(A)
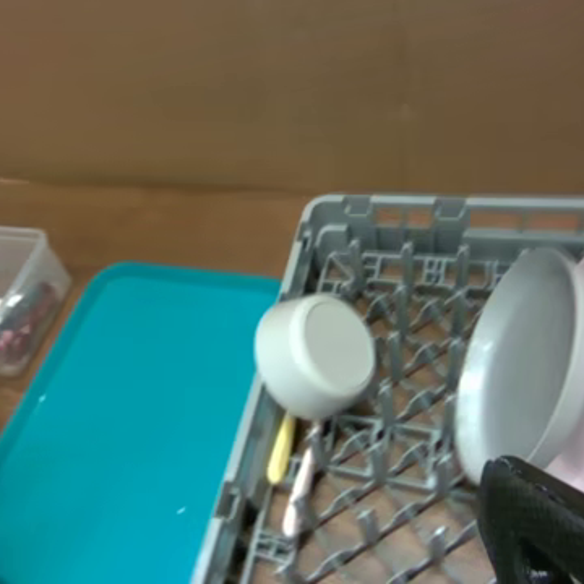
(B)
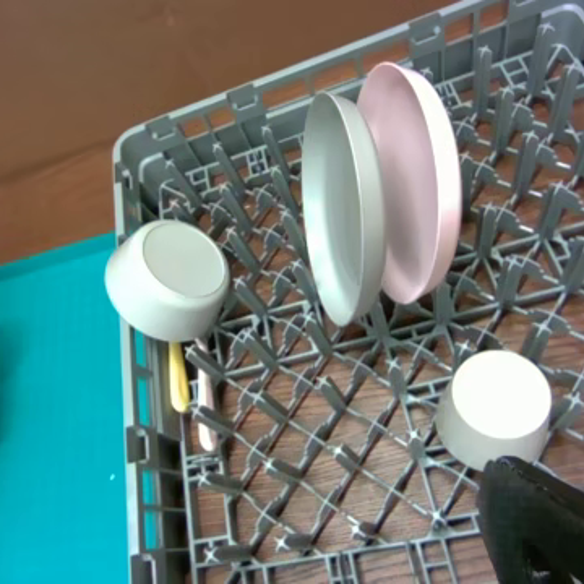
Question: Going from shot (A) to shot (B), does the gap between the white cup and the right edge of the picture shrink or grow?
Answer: grow

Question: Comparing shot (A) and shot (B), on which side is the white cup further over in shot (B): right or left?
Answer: left

